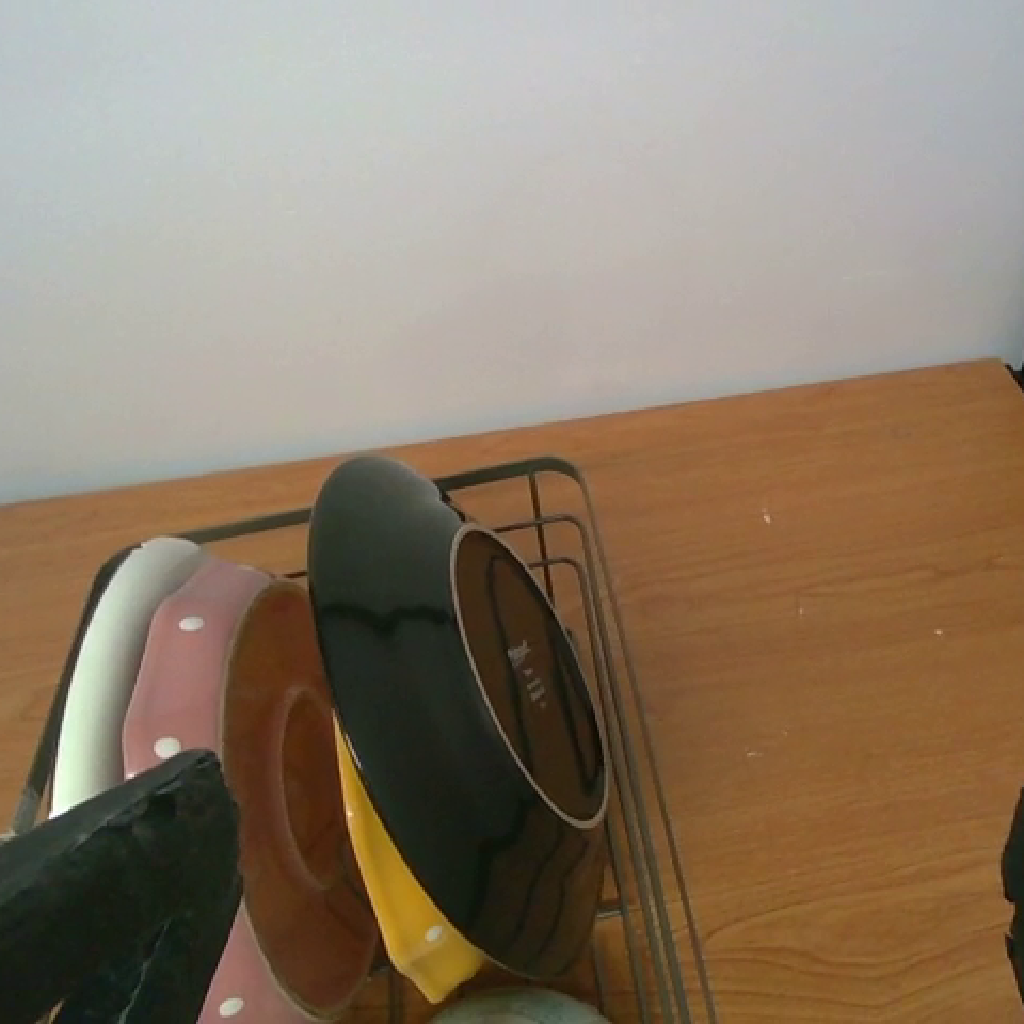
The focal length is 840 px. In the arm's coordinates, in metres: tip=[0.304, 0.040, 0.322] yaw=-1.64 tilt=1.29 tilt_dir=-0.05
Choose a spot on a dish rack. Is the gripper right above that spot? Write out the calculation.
Dish rack: pixel (643, 971)
Going straight down, the gripper lands: below the image
Gap right in the image ≈ -0.022 m
Gap up in the image ≈ 0.078 m
Image right, in the arm's axes = (cos(yaw), sin(yaw)) = (cos(-1.64), sin(-1.64)) = (-0.069, -0.998)
Image up, in the arm's axes = (-sin(yaw), cos(yaw)) = (0.998, -0.069)
Move = gap right · image right + gap up · image up = -0.022 · (-0.069, -0.998) + 0.078 · (0.998, -0.069) = (0.079, 0.017) m
Target = tip + move = (0.304, 0.040) + (0.079, 0.017) = (0.383, 0.057) m
Length of the move = √(0.079² + 0.017²) = 0.081 m
Lined up (within 0.02 m)? 0.081 ≥ 0.02, so no
